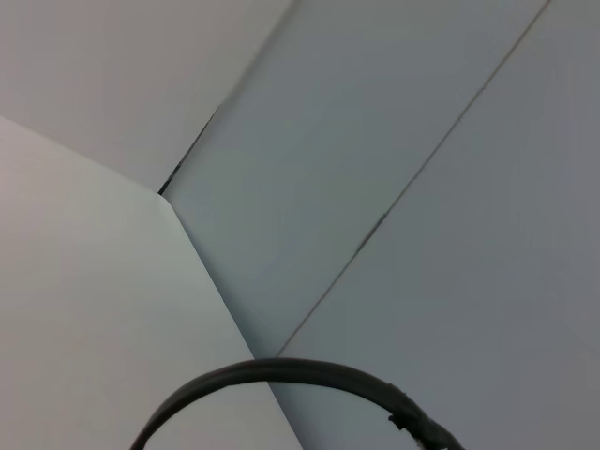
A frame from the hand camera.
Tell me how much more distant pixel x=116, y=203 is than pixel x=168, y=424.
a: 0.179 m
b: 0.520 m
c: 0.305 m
c: 0.305 m
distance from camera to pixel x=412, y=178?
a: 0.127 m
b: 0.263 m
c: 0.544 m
c: 0.544 m
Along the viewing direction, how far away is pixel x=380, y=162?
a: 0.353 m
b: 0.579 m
b: 0.579 m
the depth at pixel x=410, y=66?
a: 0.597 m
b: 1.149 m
a: 0.597 m
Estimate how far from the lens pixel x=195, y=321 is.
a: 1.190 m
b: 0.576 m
b: 0.576 m
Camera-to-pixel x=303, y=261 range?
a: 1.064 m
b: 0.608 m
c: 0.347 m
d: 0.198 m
b: 0.608 m
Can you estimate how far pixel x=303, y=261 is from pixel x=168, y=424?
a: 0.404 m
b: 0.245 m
b: 0.245 m
